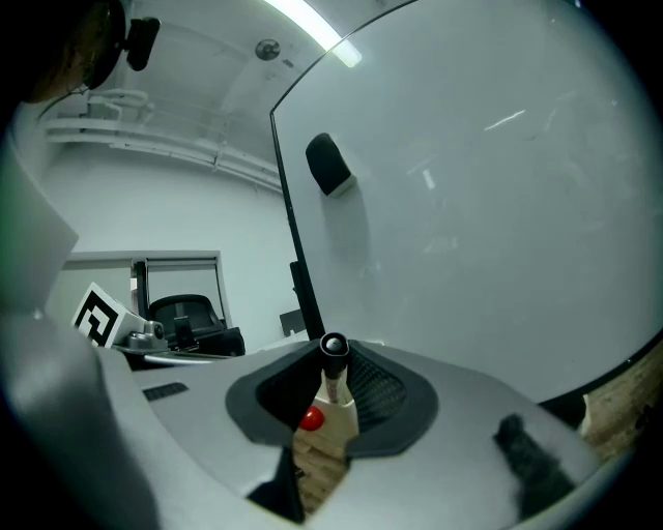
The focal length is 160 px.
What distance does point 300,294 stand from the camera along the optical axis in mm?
301

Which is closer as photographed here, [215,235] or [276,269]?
[215,235]

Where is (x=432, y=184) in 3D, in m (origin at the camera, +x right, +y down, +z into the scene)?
(0.115, -0.094, 0.154)

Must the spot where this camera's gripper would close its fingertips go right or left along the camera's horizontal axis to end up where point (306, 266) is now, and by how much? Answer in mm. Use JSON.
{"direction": "left", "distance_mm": 47}

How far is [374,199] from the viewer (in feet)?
0.663

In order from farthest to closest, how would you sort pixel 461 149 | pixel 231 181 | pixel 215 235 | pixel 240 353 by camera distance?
pixel 231 181, pixel 215 235, pixel 240 353, pixel 461 149

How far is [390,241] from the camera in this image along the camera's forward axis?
7.60 inches

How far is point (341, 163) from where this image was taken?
0.198m

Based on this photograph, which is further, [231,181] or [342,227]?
[231,181]

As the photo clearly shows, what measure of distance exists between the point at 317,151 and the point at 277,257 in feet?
6.277

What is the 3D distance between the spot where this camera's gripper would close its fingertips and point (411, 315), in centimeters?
12.7

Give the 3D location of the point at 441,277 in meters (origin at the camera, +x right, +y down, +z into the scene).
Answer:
(0.121, 0.015, 0.156)

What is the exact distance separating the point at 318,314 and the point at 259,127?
9.291 ft

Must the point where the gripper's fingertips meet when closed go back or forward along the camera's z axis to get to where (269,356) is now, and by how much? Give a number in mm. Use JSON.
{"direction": "back", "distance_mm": 29}

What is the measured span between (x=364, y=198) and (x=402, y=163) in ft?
0.231

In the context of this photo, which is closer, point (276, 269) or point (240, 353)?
point (240, 353)

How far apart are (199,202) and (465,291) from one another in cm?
218.1

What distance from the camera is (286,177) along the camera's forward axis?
0.334 metres

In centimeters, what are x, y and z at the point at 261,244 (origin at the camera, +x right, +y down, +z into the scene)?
(-91.5, -25.5, 186.1)

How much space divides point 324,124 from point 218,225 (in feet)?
5.859

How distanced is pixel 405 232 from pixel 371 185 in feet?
0.273

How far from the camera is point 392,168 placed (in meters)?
0.182

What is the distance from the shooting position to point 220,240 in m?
1.464

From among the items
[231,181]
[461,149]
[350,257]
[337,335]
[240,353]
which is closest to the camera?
[337,335]

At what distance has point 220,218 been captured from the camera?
59.85 inches

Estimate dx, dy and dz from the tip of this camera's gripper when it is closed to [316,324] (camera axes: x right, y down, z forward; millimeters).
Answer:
(-26, 60, 177)

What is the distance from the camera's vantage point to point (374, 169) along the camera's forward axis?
0.649ft
